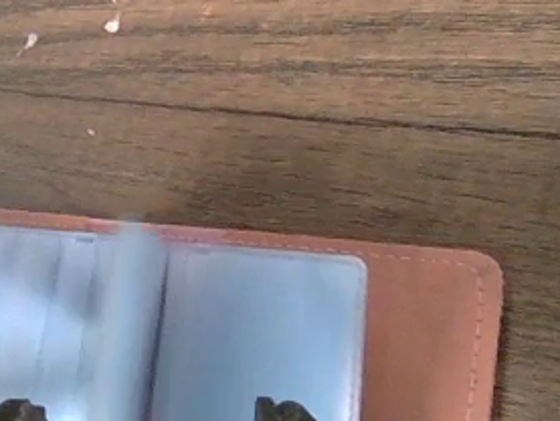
spatial distance the point at (178, 27) to the point at (162, 65) (mm): 11
estimated depth of the point at (415, 306) (mm): 156
nearer to lens (the point at (162, 65) / the point at (516, 144)): point at (516, 144)
depth gap the point at (178, 27) vs the point at (514, 146) (mm): 45
